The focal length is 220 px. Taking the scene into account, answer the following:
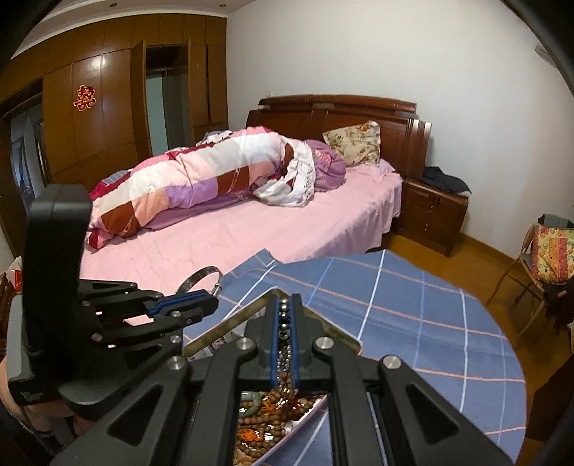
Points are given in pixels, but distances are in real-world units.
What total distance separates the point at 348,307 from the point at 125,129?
2806 mm

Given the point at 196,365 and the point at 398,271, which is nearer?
the point at 196,365

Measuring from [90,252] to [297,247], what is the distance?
88.7cm

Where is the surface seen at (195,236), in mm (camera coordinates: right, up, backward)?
(-309, 31, -768)

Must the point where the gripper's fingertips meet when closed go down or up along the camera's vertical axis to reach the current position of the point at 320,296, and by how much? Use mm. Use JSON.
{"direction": "down", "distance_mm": 44}

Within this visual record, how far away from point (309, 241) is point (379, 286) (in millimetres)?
421

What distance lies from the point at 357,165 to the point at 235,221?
106.8cm

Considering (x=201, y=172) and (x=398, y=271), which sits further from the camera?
(x=201, y=172)

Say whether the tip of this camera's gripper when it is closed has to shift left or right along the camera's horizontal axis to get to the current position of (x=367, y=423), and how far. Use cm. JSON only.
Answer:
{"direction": "right", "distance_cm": 2.1}

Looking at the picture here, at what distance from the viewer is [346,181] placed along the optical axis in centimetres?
128.4

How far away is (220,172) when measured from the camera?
0.87 metres

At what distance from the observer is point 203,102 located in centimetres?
236.7

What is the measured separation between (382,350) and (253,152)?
899mm

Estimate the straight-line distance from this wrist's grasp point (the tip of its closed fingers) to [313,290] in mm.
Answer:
225

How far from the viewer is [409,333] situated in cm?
26.3

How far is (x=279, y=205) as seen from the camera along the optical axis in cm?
97.7

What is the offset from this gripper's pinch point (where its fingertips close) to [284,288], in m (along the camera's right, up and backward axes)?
(0.007, -0.032, -0.220)

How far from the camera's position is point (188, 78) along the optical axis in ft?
6.57

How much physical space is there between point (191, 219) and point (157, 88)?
310.9cm

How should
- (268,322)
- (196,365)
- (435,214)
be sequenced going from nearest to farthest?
(196,365)
(268,322)
(435,214)

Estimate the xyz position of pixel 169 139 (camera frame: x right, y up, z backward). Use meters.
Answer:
(-1.707, 1.634, -2.831)

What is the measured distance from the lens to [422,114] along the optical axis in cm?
128.7

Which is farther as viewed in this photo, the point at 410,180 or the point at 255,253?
the point at 410,180

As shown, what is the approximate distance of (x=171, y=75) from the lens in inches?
85.61

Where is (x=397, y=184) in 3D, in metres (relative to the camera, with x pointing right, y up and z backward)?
(0.807, 0.420, -1.319)

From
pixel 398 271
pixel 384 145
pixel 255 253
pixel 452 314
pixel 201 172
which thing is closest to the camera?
pixel 452 314

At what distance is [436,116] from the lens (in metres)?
1.22
